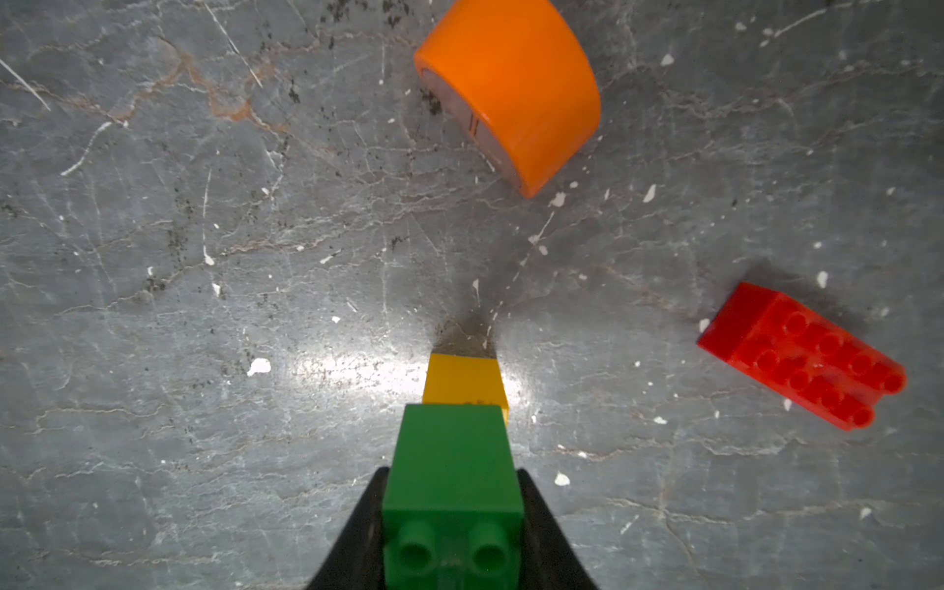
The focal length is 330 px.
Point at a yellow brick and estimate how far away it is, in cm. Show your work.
Position in the image: (462, 381)
Edges: (426, 378), (505, 392)
Apparent size = sqrt((505 - 426)^2 + (392 - 378)^2) = 80 px
Physical size ≈ 3.2 cm
Distance = focal length * physical size / apparent size = 330 * 3.2 / 80 = 13.2 cm
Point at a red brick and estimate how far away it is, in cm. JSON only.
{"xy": [801, 357], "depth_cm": 13.3}
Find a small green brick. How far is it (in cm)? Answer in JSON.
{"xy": [452, 449], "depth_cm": 9.1}
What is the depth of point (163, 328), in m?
0.16
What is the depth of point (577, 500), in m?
0.17
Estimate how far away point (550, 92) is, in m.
0.10
